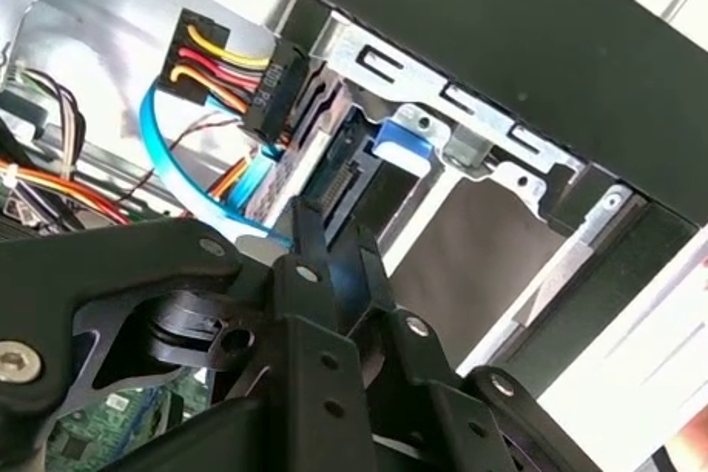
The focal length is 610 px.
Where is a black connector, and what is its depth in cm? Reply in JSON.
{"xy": [287, 71], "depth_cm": 14.5}
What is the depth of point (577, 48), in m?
0.148
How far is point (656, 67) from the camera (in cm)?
15.0
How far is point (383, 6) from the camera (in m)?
0.143
